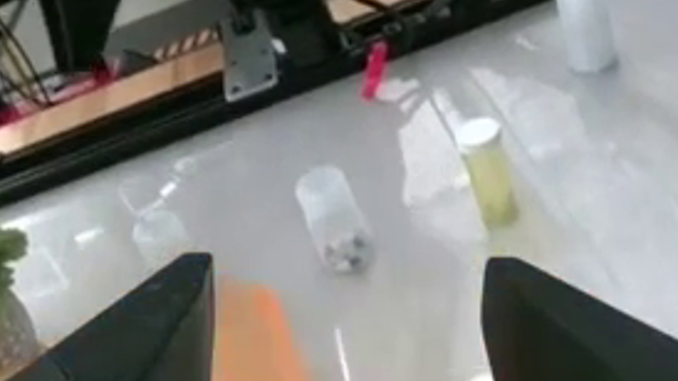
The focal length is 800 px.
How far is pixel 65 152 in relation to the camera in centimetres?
74.1

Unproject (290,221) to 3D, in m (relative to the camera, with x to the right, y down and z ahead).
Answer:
(-0.035, 0.021, 0.560)

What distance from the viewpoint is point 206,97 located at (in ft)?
2.40

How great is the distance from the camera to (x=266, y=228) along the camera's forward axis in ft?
1.84

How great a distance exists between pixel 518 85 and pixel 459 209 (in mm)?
138

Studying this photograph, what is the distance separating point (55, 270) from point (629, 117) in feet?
1.40

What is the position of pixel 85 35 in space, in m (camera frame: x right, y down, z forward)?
(-0.126, -0.077, 0.386)

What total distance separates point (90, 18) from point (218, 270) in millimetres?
213

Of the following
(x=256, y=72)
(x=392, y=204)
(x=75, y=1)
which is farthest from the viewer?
(x=256, y=72)

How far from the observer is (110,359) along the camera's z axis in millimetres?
73

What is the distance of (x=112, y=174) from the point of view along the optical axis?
698 mm

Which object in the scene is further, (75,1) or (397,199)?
(397,199)

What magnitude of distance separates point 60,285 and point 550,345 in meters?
0.55

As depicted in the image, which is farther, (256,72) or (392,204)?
(256,72)

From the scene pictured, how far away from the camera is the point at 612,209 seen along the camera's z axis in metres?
0.47

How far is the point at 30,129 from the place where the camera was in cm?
78.5

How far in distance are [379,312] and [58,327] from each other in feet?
0.77

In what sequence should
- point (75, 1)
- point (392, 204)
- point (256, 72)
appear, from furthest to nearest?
point (256, 72), point (392, 204), point (75, 1)

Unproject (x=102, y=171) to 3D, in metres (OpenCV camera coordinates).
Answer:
(-0.213, -0.017, 0.709)

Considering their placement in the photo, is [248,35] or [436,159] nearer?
[436,159]

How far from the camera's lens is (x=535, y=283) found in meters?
0.10

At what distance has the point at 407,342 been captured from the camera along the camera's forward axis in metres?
0.44

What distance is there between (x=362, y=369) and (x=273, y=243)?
0.450ft
